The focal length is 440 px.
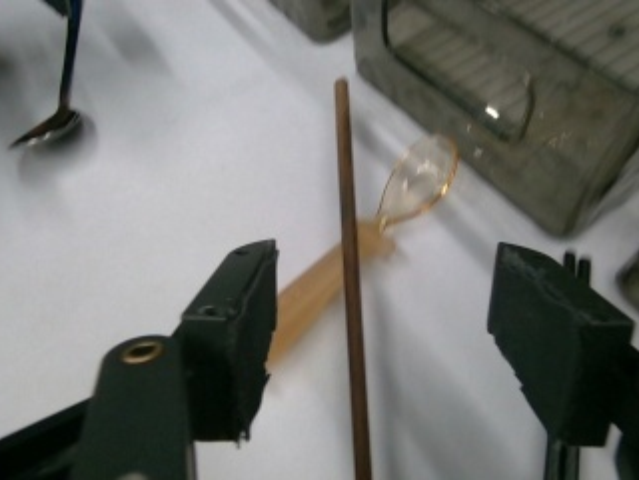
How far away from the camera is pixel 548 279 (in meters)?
0.079

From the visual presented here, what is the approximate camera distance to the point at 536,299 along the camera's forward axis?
0.261ft

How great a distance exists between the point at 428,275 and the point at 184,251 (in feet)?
0.357

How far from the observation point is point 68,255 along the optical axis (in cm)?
21.1

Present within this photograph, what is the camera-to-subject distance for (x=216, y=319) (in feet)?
0.230

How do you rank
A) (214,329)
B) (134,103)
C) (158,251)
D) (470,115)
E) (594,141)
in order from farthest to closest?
(134,103), (158,251), (470,115), (594,141), (214,329)

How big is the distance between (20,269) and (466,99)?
0.216 m

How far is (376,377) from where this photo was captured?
0.157 metres

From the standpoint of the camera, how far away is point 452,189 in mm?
194

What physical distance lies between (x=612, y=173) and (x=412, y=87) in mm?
97

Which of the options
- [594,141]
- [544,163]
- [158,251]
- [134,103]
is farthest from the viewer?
[134,103]

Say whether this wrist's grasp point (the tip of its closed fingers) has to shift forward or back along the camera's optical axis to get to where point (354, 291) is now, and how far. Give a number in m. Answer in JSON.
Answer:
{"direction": "forward", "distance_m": 0.056}

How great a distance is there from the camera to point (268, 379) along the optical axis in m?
0.163

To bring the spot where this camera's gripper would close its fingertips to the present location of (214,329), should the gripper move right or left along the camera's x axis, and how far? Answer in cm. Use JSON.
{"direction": "left", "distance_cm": 3.1}

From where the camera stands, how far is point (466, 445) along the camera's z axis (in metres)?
0.140

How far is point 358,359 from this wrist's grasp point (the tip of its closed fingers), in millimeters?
61

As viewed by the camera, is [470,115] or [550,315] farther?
[470,115]

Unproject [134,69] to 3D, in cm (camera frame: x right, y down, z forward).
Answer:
(-11.8, -10.9, 28.3)

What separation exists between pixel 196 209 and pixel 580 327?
0.180 meters

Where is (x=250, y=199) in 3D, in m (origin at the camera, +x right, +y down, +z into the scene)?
(-0.033, -0.020, 0.210)

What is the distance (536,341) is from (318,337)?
0.328ft

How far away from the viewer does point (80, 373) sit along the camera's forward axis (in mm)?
177

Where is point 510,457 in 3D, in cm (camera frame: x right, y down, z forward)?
(6.2, 7.0, 13.6)

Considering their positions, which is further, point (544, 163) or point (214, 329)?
point (544, 163)

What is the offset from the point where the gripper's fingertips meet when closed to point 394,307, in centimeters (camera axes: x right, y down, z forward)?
(1.5, 2.0, 5.8)

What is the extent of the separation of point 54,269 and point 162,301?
61 mm

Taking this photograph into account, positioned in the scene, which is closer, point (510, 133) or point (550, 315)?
point (550, 315)
